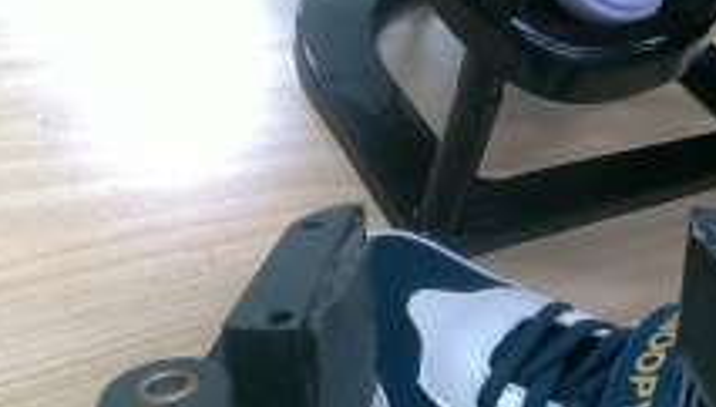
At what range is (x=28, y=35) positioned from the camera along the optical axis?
350mm

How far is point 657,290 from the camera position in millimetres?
296

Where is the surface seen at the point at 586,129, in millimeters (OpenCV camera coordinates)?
(120, -39, 372)

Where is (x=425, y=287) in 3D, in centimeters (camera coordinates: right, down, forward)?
(2.0, 2.5, 21.6)

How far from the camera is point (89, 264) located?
0.872ft

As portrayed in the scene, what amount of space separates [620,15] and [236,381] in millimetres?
196

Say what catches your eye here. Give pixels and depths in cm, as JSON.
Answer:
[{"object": "black shoe rack", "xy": [526, 126], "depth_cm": 36.4}]

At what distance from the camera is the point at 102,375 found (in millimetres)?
236

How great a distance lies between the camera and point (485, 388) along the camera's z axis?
184 mm

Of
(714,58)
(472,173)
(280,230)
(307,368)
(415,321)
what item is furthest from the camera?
(714,58)

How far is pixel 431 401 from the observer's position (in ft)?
0.62

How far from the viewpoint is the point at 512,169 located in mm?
337

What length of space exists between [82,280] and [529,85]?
0.16 m

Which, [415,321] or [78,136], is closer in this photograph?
[415,321]

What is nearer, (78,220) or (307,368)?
(307,368)

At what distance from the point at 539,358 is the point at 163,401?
0.437ft

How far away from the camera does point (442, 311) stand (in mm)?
208

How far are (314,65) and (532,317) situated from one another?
190 mm
